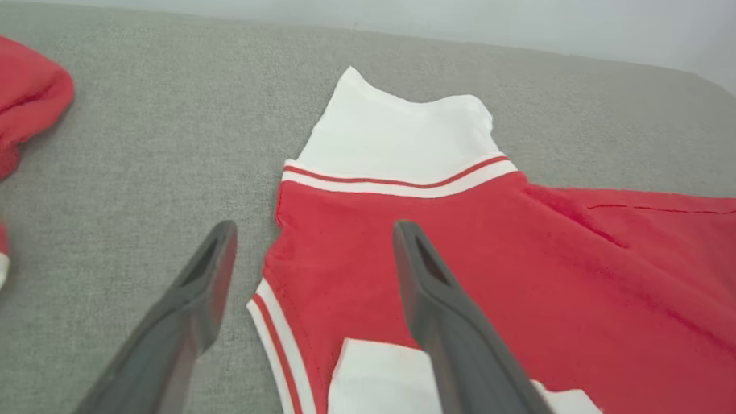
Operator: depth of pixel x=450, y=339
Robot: Roughly 2.9 inches.
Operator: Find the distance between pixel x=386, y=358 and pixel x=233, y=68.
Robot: Roughly 8.9 inches.
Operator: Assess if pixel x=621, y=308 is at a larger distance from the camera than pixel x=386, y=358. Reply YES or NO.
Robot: YES.
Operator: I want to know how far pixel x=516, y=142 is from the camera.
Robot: Roughly 12.4 inches.
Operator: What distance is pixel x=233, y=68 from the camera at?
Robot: Roughly 10.9 inches.
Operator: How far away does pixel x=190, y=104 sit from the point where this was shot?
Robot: Roughly 9.5 inches.
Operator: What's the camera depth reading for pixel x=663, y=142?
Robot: Roughly 15.4 inches.
